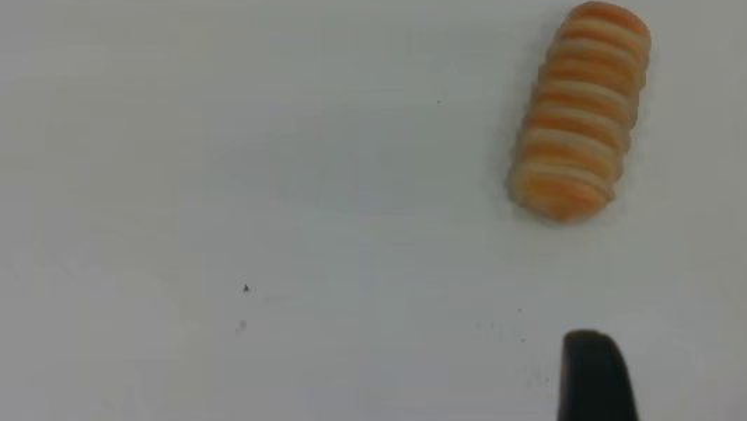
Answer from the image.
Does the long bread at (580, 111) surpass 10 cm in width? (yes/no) no
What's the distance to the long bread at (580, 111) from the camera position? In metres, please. 0.499 m
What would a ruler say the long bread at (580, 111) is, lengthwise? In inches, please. 5.6 in
